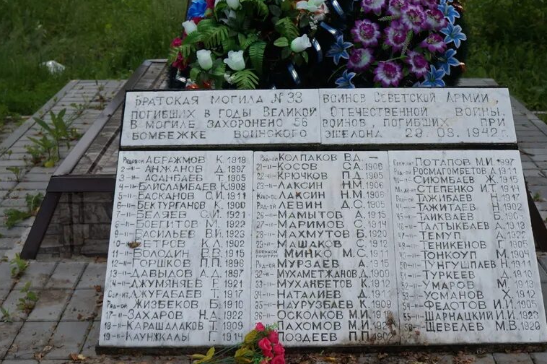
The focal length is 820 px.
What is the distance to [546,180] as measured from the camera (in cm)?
552

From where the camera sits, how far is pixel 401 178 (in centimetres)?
371

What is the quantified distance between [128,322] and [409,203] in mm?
1325

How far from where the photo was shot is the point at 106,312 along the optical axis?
354cm

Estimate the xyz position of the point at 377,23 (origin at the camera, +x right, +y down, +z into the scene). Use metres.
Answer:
(0.54, -0.82, 4.25)

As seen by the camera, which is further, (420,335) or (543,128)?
(543,128)

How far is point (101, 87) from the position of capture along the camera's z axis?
8.17 metres

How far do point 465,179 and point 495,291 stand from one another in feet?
1.73

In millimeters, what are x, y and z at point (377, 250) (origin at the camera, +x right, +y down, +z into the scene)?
(454, 297, 3575)

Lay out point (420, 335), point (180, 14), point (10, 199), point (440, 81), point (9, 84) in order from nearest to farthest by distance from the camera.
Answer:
point (420, 335)
point (440, 81)
point (10, 199)
point (9, 84)
point (180, 14)

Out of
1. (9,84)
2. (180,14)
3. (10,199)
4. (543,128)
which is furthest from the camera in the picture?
(180,14)

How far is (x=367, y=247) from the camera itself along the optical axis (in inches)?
141

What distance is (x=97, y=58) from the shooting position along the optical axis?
952cm

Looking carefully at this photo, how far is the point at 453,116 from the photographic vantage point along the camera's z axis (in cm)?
379

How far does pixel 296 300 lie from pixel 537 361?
40.8 inches

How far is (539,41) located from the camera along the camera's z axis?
9.16 meters

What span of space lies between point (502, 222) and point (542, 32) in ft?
20.3

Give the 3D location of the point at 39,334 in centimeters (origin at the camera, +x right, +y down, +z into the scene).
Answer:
(-104, 67, 370)

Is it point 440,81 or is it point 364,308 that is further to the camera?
point 440,81

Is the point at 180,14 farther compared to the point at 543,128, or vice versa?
the point at 180,14

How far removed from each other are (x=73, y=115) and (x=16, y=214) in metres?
2.38

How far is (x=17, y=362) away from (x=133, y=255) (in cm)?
64

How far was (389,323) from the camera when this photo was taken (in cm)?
345
